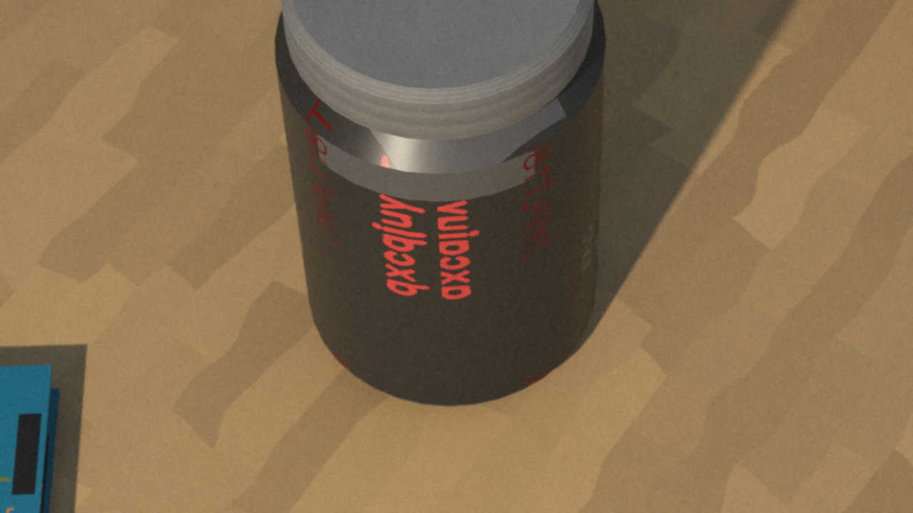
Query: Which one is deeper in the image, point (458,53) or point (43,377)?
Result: point (43,377)
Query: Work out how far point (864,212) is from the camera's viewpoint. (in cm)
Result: 56.2
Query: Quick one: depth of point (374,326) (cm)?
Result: 51.0
